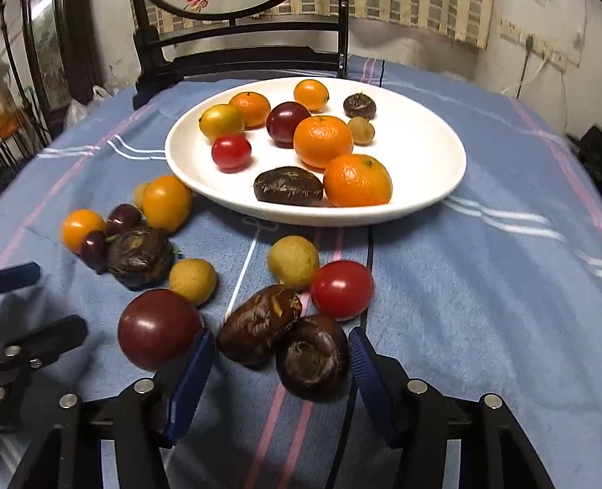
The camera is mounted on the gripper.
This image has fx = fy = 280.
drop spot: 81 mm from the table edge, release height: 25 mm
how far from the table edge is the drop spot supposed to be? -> 81 mm
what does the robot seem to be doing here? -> it looks like it's picking up small fruits from the table, maybe to put them on the plate.
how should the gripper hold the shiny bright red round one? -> grip it gently around the sides so it doesn't get squashed or roll away.
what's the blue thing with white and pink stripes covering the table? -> a tablecloth
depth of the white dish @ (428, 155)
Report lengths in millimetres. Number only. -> 218
